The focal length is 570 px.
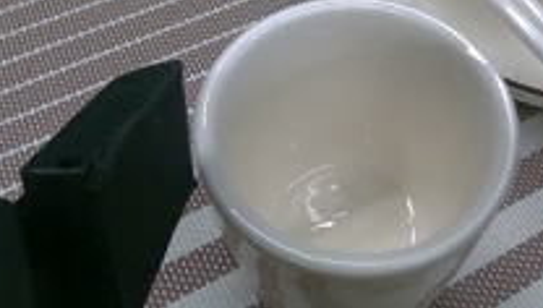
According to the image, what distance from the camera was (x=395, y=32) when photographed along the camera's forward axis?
0.416ft

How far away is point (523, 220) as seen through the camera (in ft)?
0.55

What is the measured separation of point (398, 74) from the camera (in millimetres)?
136

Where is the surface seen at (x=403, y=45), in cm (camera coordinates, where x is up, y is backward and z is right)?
(2.5, -12.8, 3.1)

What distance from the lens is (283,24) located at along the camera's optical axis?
0.12 m

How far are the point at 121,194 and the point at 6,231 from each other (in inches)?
0.58

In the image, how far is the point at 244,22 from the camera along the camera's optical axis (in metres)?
0.21

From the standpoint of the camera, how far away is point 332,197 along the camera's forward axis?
17.7 cm

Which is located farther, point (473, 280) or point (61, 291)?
point (473, 280)

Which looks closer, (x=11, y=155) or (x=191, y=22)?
(x=11, y=155)

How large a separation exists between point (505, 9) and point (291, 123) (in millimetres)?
74

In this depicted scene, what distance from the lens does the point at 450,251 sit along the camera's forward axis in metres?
0.10

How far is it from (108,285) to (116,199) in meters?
0.01

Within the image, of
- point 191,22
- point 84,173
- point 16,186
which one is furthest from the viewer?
point 191,22

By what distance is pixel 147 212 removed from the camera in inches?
3.61

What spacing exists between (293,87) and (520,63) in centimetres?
7.7

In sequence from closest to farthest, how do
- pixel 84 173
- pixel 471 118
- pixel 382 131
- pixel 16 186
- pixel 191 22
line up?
pixel 84 173
pixel 471 118
pixel 382 131
pixel 16 186
pixel 191 22

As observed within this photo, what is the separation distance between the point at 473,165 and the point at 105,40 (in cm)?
14.8

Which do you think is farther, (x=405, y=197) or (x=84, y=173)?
(x=405, y=197)

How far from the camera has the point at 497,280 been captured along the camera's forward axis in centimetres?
16.0

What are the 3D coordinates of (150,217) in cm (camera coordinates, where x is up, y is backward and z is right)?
(-1.0, -9.3, -1.9)

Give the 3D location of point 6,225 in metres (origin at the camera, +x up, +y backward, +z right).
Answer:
(-0.009, -0.074, -0.032)

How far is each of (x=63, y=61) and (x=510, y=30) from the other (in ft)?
0.51
